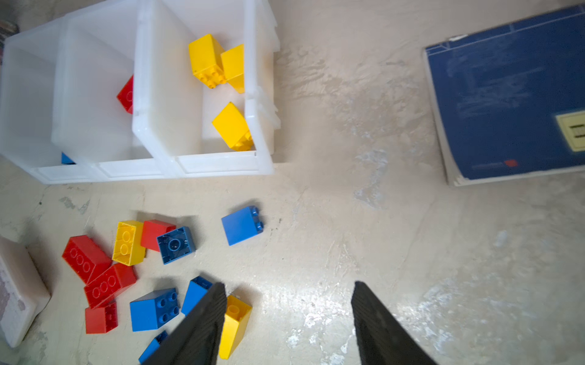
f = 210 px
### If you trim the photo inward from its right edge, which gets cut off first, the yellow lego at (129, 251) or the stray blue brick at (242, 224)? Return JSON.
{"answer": "the stray blue brick"}

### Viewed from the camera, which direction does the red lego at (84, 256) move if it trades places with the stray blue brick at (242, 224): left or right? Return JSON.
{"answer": "right"}

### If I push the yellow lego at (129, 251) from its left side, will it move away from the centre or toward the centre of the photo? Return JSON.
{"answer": "toward the centre"}

